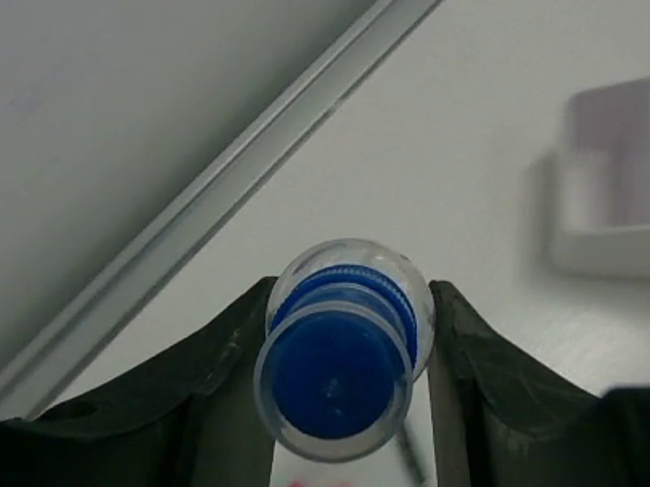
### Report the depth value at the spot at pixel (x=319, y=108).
0.482 m

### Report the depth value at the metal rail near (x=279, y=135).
0.482 m

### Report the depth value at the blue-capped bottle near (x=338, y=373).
0.091 m

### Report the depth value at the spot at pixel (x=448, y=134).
0.445 m

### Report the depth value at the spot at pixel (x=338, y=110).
0.469 m

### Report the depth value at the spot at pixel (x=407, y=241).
0.424 m

